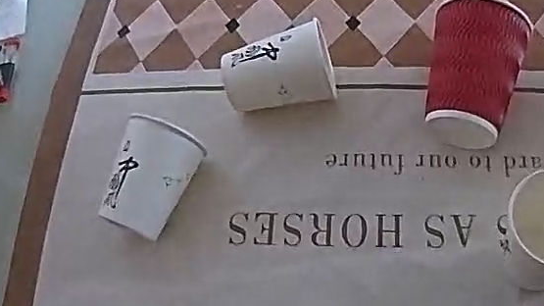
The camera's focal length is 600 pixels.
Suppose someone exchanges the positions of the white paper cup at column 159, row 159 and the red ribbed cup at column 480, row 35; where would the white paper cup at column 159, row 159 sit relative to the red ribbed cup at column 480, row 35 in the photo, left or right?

right

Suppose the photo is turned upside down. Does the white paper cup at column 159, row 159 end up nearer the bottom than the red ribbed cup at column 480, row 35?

no

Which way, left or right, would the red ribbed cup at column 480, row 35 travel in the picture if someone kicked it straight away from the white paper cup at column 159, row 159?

right

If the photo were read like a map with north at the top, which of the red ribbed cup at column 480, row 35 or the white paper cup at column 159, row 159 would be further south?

the white paper cup

